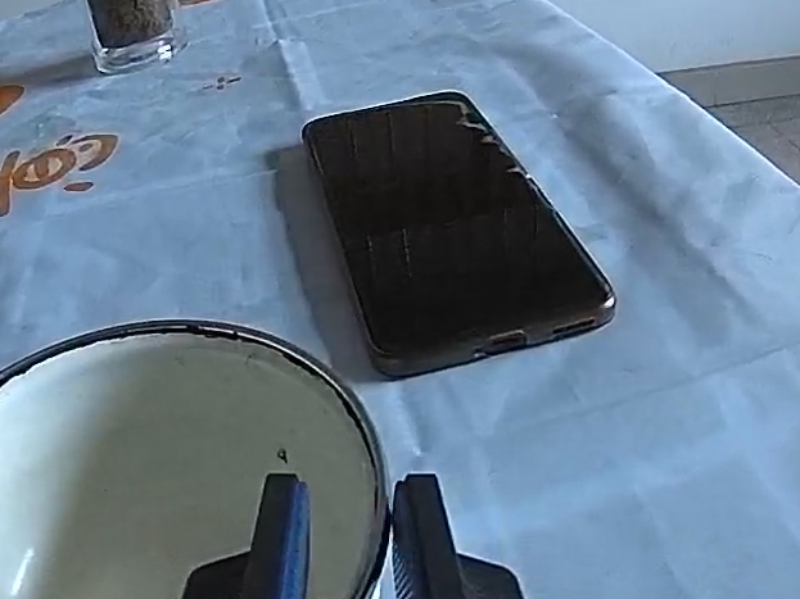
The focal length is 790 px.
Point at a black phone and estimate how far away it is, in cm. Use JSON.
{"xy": [464, 264], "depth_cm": 25.0}
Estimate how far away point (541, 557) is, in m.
0.17
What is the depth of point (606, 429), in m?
0.20
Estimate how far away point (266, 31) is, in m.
0.50
